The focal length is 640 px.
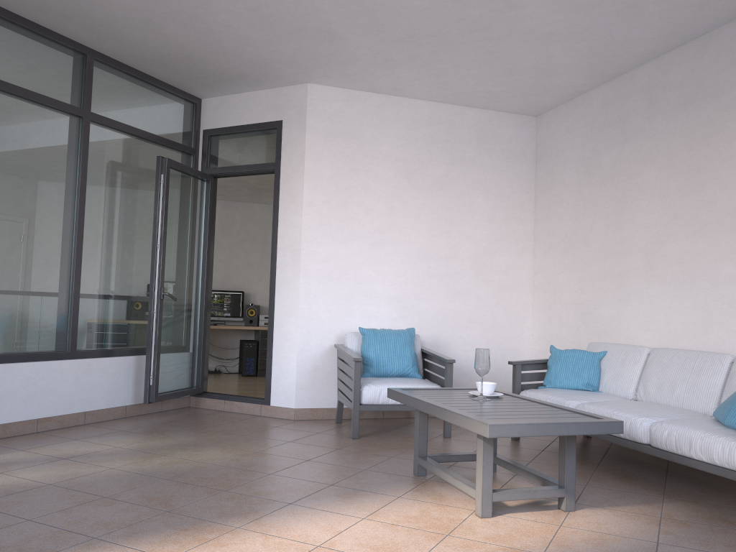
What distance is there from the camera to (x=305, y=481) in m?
3.48

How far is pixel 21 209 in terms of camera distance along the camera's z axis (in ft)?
14.6

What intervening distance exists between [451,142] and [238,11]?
2.42m

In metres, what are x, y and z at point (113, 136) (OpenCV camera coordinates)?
(-2.07, -1.13, 5.17)

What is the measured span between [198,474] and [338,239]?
8.40ft

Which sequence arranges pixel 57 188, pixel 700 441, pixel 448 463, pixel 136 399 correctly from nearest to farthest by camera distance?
pixel 700 441 < pixel 448 463 < pixel 57 188 < pixel 136 399

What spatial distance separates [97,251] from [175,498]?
2.61m

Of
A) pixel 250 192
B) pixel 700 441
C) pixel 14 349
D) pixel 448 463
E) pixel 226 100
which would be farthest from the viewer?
pixel 250 192

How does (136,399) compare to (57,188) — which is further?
(136,399)

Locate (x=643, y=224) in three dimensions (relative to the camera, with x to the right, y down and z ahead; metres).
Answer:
(2.07, -0.39, 4.79)

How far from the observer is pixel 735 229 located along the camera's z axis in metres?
4.03

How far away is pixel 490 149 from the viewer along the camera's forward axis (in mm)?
6074

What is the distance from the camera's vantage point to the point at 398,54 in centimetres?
486

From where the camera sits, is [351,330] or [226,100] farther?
[226,100]

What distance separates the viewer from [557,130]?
591 centimetres

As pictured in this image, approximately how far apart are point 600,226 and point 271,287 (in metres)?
2.83

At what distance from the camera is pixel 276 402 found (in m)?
5.47

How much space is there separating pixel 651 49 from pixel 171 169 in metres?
3.86

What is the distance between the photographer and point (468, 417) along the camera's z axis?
2911 millimetres

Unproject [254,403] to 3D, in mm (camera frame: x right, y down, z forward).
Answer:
(-995, 1115, 5569)

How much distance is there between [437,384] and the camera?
16.2 feet

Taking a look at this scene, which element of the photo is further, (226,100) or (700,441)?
(226,100)

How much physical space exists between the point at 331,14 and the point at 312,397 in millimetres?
3026
